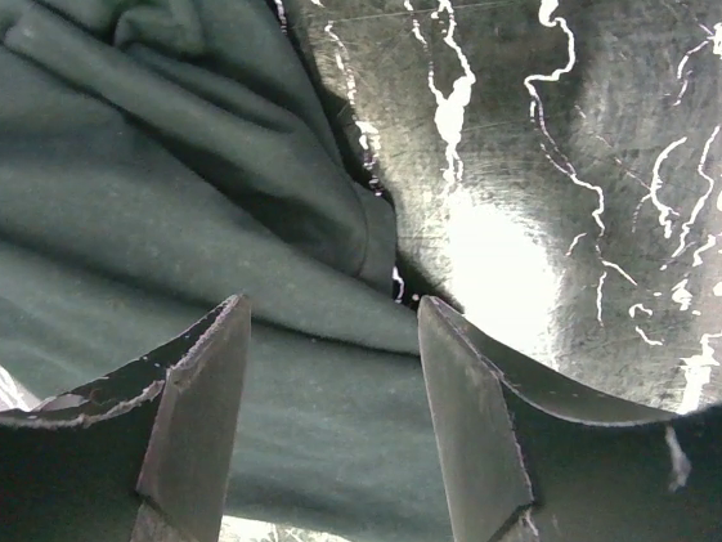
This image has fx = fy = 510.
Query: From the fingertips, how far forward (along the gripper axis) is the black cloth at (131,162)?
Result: 7.0 cm
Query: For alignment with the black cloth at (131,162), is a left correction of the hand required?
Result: yes
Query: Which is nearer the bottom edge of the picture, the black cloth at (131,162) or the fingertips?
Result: the fingertips
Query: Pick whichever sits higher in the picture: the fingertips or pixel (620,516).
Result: the fingertips
